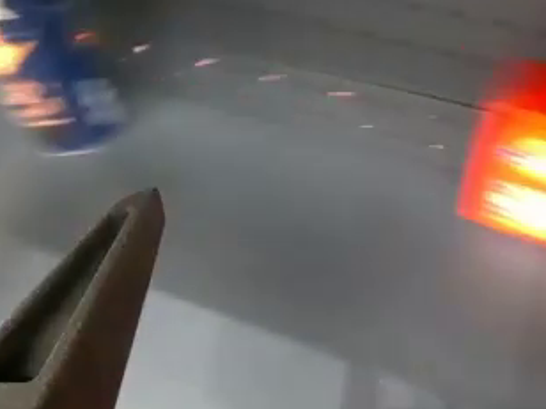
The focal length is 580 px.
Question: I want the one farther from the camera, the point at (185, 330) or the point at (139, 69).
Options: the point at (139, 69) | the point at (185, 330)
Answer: the point at (139, 69)

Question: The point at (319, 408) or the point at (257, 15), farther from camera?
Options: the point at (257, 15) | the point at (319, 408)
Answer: the point at (257, 15)

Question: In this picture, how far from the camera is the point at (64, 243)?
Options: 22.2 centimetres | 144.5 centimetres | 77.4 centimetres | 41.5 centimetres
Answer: 41.5 centimetres

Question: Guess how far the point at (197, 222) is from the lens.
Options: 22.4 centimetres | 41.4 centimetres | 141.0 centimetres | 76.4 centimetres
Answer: 41.4 centimetres

